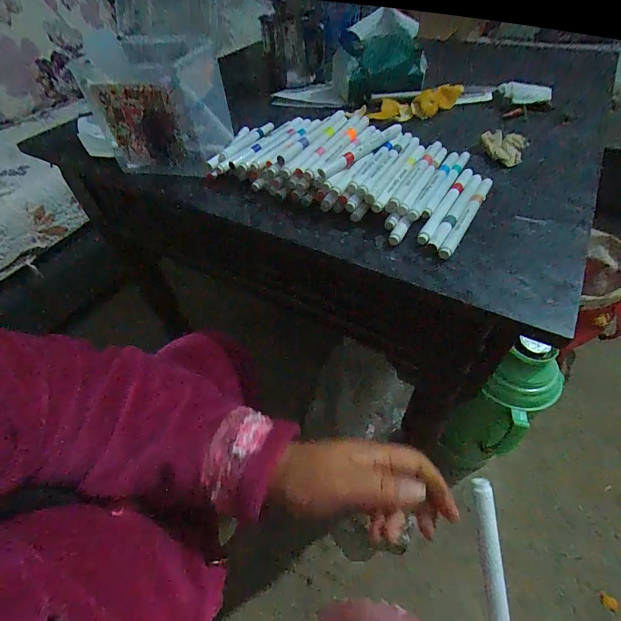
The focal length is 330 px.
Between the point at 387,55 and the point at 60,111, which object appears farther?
the point at 60,111

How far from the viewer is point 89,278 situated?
0.91 meters

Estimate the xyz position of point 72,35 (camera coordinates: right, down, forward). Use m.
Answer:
(-0.804, -0.929, 1.123)

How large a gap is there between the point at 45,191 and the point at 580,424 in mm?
1450

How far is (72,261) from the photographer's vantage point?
885 mm

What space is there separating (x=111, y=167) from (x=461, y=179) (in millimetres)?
470

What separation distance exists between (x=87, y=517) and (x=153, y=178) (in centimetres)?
38.2

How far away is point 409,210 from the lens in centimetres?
32.2

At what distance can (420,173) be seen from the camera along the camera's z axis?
0.35 m

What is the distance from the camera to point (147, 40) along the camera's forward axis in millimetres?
479

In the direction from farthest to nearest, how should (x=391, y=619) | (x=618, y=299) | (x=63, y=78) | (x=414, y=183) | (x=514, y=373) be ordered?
1. (x=63, y=78)
2. (x=618, y=299)
3. (x=514, y=373)
4. (x=414, y=183)
5. (x=391, y=619)

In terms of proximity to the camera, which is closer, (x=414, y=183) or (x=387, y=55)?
(x=414, y=183)

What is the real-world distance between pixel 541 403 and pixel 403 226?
40.1cm

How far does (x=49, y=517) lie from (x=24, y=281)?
0.87 m

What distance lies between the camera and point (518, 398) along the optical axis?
51.1cm

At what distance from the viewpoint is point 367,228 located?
33.3 centimetres

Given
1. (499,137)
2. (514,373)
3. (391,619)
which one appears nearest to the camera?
(391,619)

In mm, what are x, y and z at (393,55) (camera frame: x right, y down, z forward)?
(134, -414, 539)

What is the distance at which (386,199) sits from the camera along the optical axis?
32.9cm

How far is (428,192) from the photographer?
0.34 m

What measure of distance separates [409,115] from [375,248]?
0.32 metres

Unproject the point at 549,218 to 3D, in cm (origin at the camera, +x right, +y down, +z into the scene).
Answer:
(24.0, -9.3, 33.5)

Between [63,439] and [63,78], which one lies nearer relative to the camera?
[63,439]
